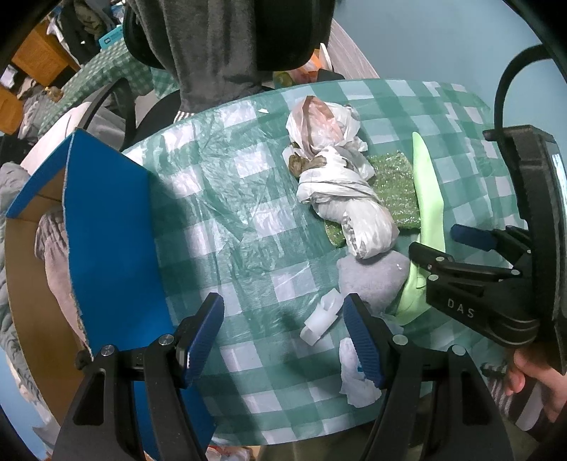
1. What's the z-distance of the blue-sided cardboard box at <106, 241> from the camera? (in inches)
Around 4.8 inches
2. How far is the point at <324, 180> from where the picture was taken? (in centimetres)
Around 14.9 centimetres
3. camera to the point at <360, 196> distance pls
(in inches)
Around 5.8 inches
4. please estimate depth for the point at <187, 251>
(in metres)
Around 0.194 metres
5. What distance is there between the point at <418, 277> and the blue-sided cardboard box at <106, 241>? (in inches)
Around 10.6 inches
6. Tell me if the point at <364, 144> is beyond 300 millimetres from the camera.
No
